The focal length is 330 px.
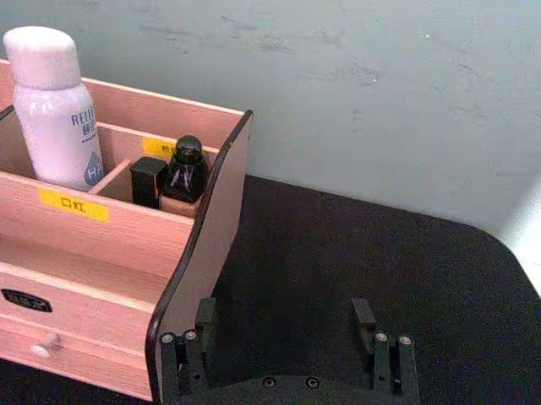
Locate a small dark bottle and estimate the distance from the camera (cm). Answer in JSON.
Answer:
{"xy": [185, 173], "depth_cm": 21.7}

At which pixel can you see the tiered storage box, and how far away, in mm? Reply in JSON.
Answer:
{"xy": [198, 245], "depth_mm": 205}

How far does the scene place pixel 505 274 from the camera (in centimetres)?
38.1

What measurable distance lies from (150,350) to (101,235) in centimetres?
10.0

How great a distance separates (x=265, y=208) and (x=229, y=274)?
112mm

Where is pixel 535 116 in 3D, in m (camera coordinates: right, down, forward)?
(0.290, -0.094, 0.358)

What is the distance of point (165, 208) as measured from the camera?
0.749 ft

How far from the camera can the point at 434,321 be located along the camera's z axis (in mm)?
313

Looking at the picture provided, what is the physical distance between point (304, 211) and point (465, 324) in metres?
0.203

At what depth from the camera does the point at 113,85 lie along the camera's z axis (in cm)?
29.1

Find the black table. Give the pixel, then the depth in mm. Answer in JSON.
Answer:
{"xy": [355, 252], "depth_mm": 368}

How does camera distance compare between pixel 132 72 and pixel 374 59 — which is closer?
pixel 374 59

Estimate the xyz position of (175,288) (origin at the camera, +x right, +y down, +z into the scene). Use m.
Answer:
(-0.050, 0.046, 0.179)

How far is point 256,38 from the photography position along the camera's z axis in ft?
1.187

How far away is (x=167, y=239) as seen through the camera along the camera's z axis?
0.220 m

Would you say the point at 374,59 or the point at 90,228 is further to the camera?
the point at 374,59

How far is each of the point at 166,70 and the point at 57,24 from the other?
5.45 inches

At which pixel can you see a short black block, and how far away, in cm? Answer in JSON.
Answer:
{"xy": [147, 180], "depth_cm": 22.0}

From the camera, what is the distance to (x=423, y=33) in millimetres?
331

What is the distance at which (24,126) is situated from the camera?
0.680 ft
